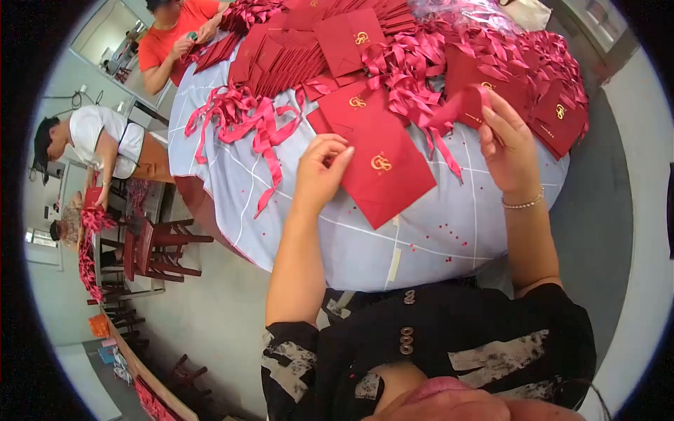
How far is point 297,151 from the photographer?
0.41 metres

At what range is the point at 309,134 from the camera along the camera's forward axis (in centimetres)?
40.6

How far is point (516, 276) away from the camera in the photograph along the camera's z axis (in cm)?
28.0

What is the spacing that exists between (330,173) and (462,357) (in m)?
0.29

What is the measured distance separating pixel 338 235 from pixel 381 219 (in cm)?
7.9

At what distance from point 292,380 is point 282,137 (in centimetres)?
41.8

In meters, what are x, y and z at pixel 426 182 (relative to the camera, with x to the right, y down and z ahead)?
(0.123, -0.050, 0.364)

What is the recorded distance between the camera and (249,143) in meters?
0.41

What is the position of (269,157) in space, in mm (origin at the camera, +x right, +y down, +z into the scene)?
(-170, -107, 396)

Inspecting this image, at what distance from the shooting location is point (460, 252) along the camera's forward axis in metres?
0.35

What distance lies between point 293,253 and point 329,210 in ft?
0.35

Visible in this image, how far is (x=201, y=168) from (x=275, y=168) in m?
0.21

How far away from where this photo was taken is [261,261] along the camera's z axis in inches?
15.13

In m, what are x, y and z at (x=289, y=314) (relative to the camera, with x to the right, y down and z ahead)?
(-0.101, 0.158, 0.292)

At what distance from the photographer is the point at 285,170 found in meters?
0.40

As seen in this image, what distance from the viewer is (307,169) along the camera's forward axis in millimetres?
309

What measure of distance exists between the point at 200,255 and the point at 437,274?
63.50 inches

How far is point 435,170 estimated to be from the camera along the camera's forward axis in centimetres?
37.2
